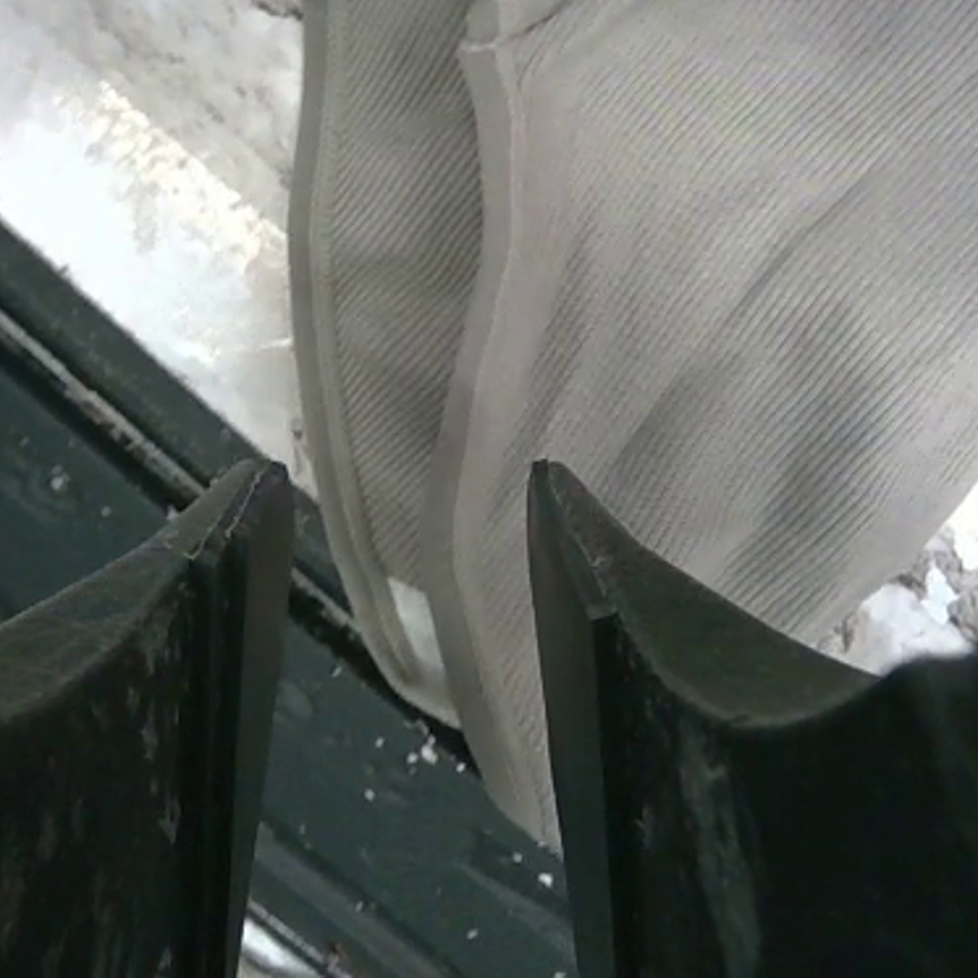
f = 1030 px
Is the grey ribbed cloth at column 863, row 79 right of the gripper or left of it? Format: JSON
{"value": "right"}

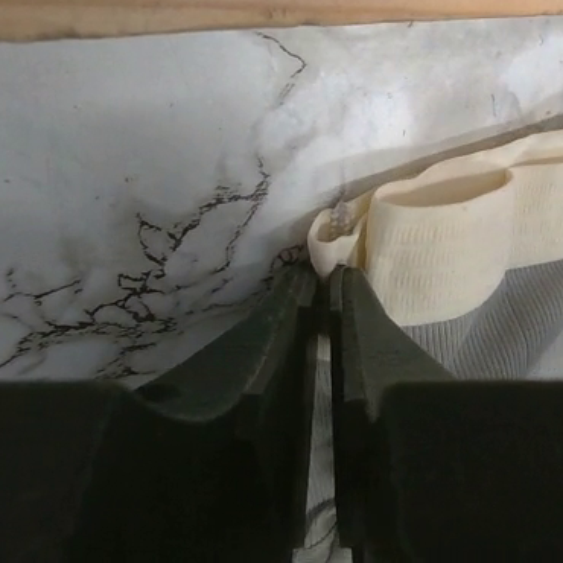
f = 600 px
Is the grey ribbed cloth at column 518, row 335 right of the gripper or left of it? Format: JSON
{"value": "right"}

